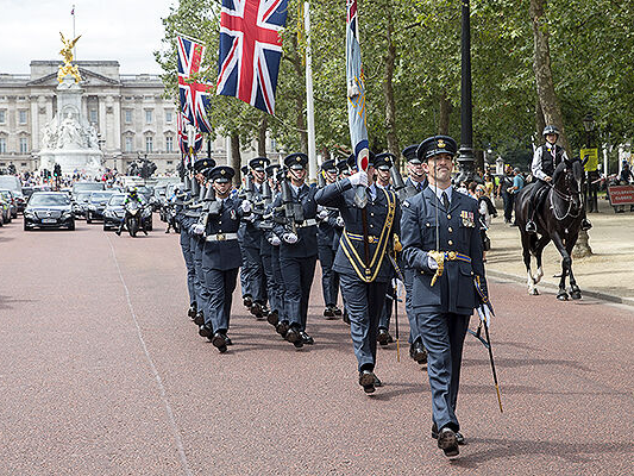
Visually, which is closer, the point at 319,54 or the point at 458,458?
the point at 458,458

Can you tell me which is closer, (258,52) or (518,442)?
(518,442)

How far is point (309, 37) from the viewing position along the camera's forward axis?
105 ft

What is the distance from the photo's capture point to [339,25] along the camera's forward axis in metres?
29.8

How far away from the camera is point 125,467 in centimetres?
650

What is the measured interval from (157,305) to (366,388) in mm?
7434

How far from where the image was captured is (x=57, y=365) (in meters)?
10.2

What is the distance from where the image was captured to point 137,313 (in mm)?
14267

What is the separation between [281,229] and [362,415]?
3.90 m

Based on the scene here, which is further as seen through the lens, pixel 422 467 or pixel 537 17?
pixel 537 17

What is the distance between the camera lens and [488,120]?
46.7m

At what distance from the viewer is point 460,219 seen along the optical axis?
271 inches

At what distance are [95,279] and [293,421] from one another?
12937 millimetres

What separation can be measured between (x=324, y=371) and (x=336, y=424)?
2.08 meters

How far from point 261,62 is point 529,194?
19.4 ft

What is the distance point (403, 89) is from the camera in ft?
147

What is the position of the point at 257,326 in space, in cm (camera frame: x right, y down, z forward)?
(-74, 111, 1273)

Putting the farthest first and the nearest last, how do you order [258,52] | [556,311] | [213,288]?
[258,52], [556,311], [213,288]

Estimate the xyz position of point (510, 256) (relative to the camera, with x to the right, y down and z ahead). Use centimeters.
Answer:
(441, 42, 2305)

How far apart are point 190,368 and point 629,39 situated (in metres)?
19.9

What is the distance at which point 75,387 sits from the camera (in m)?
9.09

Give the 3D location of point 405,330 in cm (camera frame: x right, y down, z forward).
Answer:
(104, 109, 1205)

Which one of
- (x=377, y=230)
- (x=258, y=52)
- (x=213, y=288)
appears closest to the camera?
(x=377, y=230)
